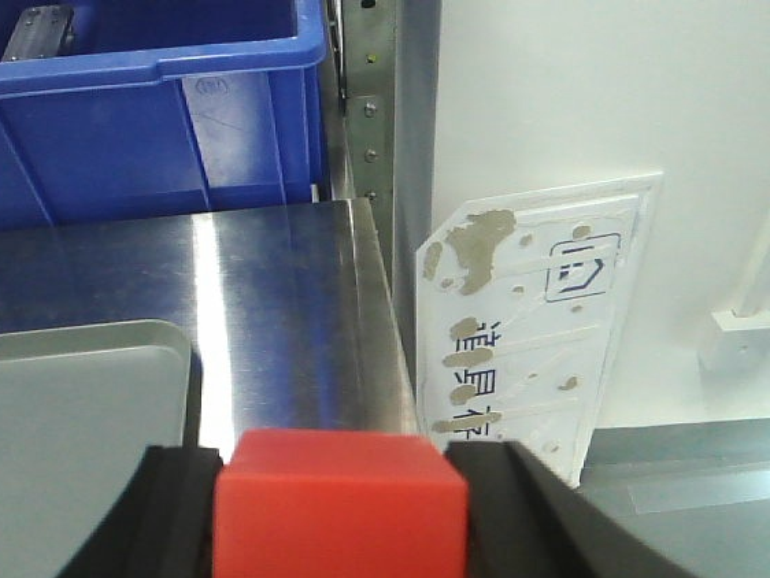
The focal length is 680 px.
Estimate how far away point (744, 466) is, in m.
1.31
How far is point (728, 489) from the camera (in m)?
1.29
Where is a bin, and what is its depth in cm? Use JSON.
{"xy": [114, 123], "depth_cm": 50.6}
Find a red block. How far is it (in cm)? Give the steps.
Pixel: (339, 562)
Endpoints: (214, 543), (467, 543)
Apparent span = 467 − 214 = 253 px
Real span ≈ 3.2 cm
Depth = focal length × real span / apparent span = 680 × 3.2 / 253 = 8.6 cm
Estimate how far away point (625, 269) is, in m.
0.93
